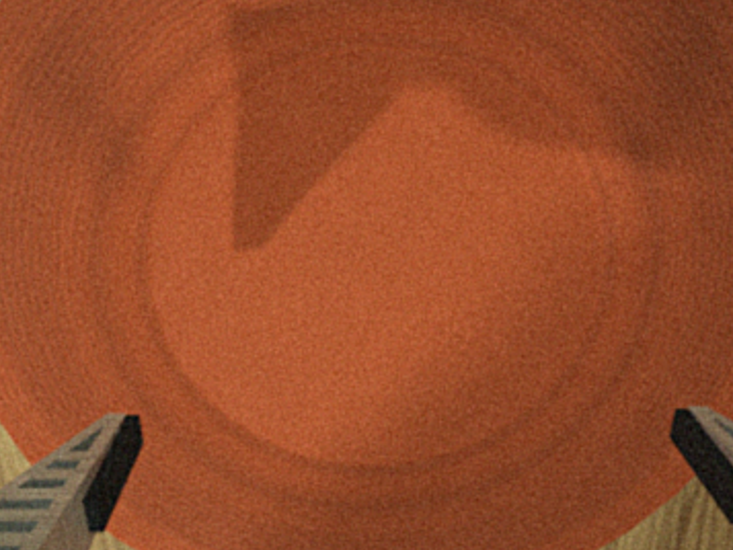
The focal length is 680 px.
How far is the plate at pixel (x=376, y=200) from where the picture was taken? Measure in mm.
Looks like 151 mm.
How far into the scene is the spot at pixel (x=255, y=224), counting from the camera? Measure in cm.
That's 15.3 cm.
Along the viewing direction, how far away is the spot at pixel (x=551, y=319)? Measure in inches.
I'd estimate 6.5 in.
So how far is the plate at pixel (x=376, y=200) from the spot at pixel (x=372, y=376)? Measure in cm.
Somewhere around 4.6 cm.
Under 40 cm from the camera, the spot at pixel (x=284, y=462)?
Yes.
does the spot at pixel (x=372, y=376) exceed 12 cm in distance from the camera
Yes.
